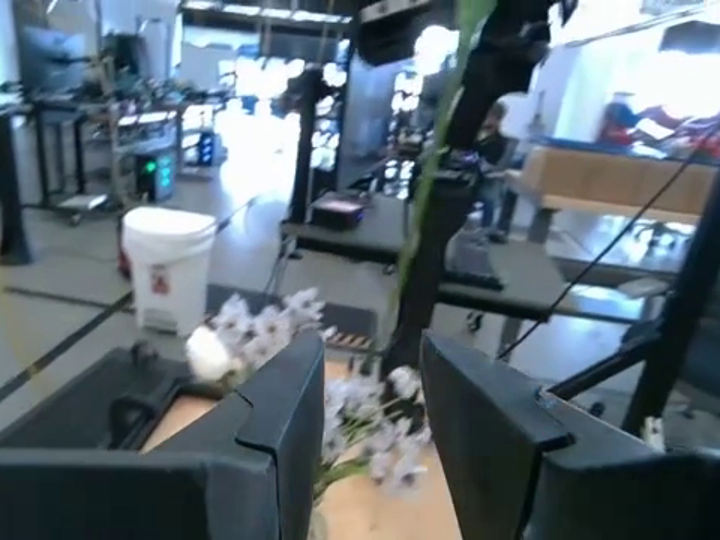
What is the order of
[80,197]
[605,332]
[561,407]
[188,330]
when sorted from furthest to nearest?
[80,197] > [605,332] > [188,330] > [561,407]

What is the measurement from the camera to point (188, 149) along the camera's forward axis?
5.25 metres

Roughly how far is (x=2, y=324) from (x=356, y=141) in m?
2.32

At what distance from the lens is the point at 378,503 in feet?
2.14

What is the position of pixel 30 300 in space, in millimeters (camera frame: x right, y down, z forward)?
(-1981, 185, 2786)

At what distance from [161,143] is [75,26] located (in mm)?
1227

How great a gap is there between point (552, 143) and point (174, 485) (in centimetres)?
262.5

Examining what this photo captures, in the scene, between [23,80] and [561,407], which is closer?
[561,407]

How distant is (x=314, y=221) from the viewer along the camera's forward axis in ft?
4.49

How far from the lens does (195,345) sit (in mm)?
410

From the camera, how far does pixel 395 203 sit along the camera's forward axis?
1734mm

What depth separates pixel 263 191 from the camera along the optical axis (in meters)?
5.24

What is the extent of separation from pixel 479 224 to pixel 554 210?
24.01 inches

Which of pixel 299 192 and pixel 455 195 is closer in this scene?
pixel 455 195

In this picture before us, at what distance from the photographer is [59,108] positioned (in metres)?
3.87

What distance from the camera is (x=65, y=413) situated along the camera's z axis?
42.95 inches

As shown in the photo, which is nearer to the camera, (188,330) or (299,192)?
(299,192)

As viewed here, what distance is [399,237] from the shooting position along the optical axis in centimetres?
136.2

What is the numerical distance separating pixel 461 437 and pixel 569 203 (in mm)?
2420

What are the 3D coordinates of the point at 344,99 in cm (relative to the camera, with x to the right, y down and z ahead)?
(-4.3, -44.6, 127.9)

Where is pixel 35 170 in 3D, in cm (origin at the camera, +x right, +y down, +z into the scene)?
(-274.6, -84.5, 392.5)

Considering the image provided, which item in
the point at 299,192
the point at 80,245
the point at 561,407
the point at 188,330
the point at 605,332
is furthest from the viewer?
the point at 80,245

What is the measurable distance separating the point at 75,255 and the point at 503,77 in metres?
3.80
